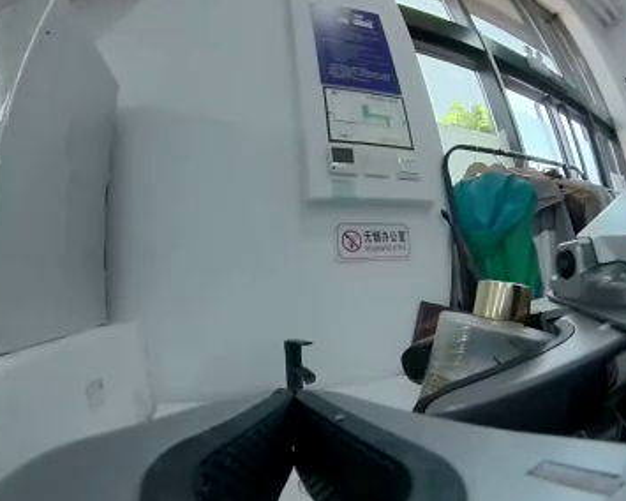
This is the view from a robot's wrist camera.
**Question:** How far does the camera sit from the spot at pixel <358, 186>?
**Answer:** About 0.754 m.

**Question:** Which lies at the greater depth: the spot at pixel <129, 90> or the spot at pixel <66, 362>?
**Answer:** Looks like the spot at pixel <129, 90>.

**Question:** What depth does the camera see the spot at pixel <138, 150> at?
**Answer:** About 0.636 m from the camera.

**Question:** Checking: how far is the spot at pixel <104, 240> from my camera right now?
**Answer:** It's 0.530 m away.

